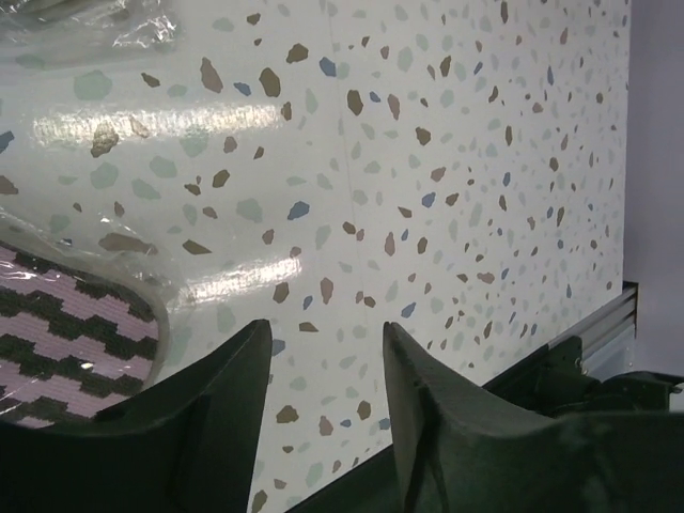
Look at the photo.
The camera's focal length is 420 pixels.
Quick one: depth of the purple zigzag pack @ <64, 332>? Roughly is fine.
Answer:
18 cm
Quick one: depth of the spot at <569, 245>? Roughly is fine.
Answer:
54 cm
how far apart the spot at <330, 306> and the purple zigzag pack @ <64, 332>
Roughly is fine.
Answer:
19 cm
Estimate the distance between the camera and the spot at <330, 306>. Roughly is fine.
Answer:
33 cm
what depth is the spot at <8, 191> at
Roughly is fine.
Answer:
21 cm
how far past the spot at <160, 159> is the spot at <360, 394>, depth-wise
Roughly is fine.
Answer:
12 cm
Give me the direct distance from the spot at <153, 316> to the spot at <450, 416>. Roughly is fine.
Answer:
18 cm
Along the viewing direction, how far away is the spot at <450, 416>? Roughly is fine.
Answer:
7 cm
